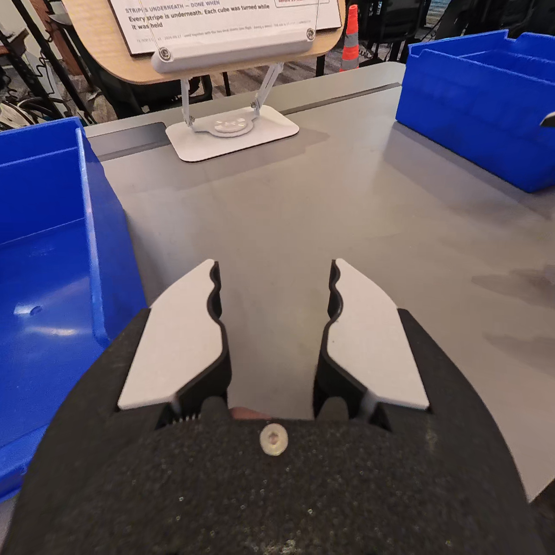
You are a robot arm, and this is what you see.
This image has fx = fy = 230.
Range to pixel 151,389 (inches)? Approx. 2.5 in.
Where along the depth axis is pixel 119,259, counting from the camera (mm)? Approx. 175 mm.
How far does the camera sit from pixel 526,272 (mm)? Approx. 228 mm.
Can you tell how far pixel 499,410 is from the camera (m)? Approx. 0.161 m.
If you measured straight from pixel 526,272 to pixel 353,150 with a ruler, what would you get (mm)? Approx. 283 mm.
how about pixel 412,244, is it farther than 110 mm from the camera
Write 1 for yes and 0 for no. 1
